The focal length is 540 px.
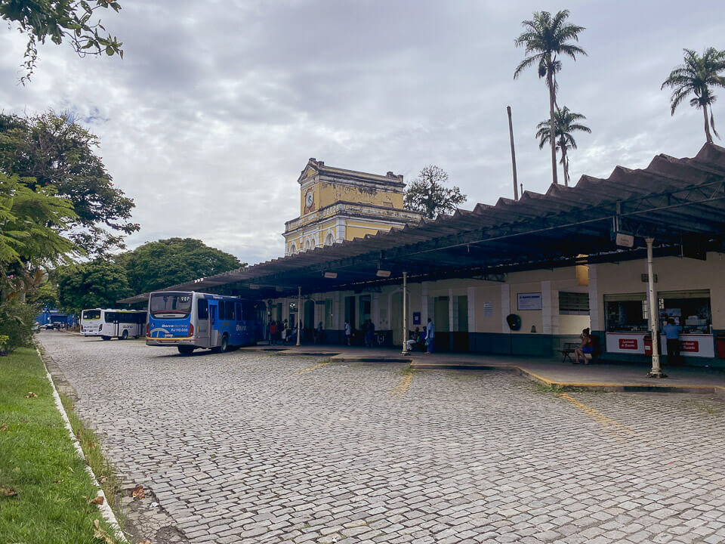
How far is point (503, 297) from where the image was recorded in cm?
2105

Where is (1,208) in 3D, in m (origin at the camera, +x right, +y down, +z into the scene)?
(-3.88, -0.68, 5.77)

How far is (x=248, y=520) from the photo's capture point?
13.8 ft

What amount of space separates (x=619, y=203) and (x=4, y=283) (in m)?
13.0

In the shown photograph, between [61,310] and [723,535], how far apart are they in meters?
68.7

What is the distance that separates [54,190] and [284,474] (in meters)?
5.91

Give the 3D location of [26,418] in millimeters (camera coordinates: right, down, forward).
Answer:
(-4443, 1944, 7113)

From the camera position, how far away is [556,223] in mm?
12969

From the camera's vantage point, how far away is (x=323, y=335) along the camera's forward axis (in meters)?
33.0

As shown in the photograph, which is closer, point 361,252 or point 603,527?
point 603,527

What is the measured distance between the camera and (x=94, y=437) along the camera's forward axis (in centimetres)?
685

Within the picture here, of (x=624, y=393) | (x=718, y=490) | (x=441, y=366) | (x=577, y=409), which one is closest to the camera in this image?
(x=718, y=490)

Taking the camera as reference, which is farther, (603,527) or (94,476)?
(94,476)

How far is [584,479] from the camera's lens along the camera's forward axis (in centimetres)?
504

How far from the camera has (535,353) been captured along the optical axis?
19.8 m

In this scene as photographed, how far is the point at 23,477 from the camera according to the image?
467 cm

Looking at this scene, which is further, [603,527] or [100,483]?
[100,483]

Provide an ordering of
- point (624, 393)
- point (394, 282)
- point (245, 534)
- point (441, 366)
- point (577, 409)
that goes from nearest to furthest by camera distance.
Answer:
point (245, 534), point (577, 409), point (624, 393), point (441, 366), point (394, 282)

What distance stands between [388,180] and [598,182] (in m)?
35.7

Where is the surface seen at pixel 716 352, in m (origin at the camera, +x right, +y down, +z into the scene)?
(9.47, 2.15, 14.38)

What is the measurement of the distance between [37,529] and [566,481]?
4.30 meters

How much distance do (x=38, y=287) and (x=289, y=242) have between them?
88.9ft

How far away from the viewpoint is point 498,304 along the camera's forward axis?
2133 cm
